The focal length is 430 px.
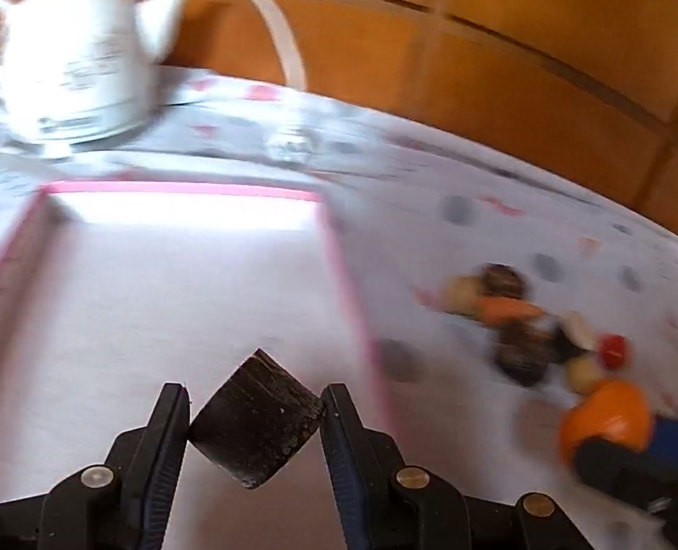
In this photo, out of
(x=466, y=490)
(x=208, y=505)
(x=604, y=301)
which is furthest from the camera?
(x=604, y=301)

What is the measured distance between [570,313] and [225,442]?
0.893 ft

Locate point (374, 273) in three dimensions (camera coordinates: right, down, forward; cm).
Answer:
(2.3, -0.1, 28.3)

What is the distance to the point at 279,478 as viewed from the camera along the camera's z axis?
164mm

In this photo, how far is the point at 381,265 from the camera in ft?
0.956

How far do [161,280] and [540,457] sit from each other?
9.43 inches

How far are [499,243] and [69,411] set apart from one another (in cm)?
34.7

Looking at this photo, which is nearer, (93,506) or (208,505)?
(93,506)

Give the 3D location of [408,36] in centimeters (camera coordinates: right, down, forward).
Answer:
(8.7, -25.9, 42.1)

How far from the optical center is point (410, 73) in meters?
0.448

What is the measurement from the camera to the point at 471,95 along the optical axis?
0.459 m

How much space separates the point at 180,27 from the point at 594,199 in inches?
21.82

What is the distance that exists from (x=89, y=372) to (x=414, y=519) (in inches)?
6.46

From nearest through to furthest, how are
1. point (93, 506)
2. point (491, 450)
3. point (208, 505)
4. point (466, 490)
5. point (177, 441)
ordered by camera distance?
point (93, 506) → point (177, 441) → point (208, 505) → point (466, 490) → point (491, 450)

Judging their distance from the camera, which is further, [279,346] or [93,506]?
[279,346]

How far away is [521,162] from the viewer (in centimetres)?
49.1

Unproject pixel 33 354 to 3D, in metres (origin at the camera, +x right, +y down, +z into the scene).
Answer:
(-0.145, 0.039, 0.167)

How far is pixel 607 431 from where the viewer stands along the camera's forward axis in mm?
125

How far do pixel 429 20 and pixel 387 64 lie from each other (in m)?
0.073

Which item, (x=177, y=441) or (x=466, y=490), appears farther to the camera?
(x=466, y=490)

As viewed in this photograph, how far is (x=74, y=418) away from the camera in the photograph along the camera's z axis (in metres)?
0.153

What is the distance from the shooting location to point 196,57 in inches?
16.86

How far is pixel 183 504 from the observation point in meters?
0.143
